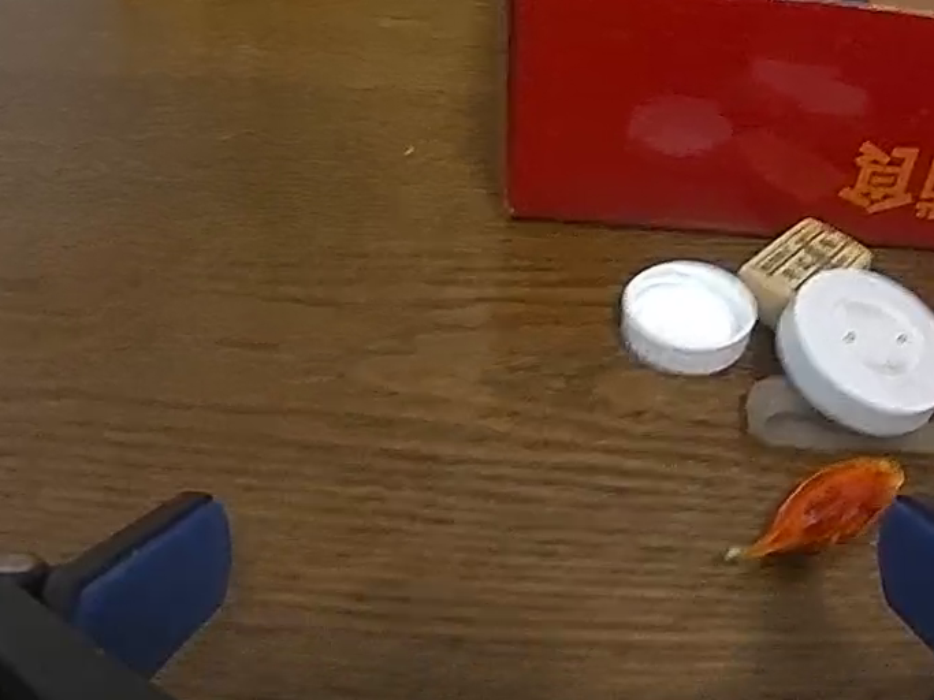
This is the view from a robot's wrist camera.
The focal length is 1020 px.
Is the width of one of the caps over 4.6 centimeters? Answer: Nope
vertically in the picture, does the orange fish go down or up to reach the caps? Answer: Up
Someone wants to drag the caps to the orange fish. Do they drag it right or left in the picture? Answer: Right
